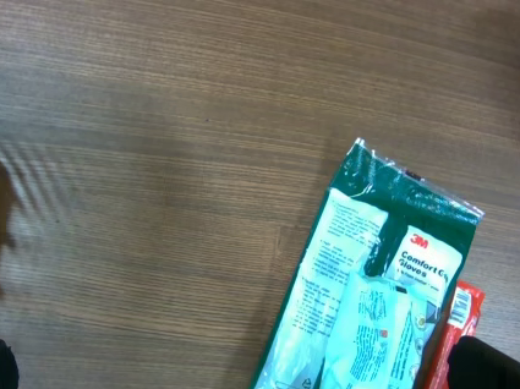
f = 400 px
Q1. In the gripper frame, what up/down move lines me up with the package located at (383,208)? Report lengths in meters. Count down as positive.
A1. 0.062

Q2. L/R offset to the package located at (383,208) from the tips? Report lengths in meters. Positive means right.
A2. 0.117

